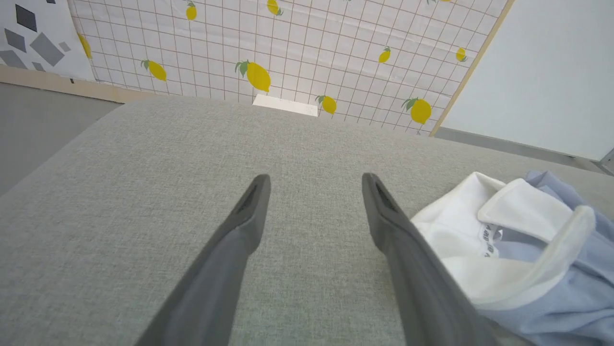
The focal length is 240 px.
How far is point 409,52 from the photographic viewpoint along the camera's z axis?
2.228 ft

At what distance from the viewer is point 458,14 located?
2.009ft

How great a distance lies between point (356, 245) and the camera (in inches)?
6.74

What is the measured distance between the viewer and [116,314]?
0.117 metres

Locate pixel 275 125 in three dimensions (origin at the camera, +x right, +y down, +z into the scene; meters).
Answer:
(-0.036, -0.047, 0.283)

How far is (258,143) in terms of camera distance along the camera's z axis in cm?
24.7

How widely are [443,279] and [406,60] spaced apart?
2.510ft

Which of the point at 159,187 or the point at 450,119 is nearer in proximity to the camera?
the point at 159,187

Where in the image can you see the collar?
(504, 231)

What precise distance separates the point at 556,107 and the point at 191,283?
4.705ft

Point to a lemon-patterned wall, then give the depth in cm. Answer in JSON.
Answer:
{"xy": [288, 43], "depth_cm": 67.6}

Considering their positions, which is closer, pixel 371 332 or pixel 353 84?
pixel 371 332

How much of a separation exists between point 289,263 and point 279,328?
1.48 inches

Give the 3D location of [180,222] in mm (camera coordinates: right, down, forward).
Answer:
(-86, 39, 163)

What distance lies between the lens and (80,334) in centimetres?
10.7

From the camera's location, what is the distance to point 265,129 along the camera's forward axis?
0.892 ft

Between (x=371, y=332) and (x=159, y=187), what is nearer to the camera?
(x=371, y=332)

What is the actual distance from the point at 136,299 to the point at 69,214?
0.086 m

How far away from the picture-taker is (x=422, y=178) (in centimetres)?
25.3
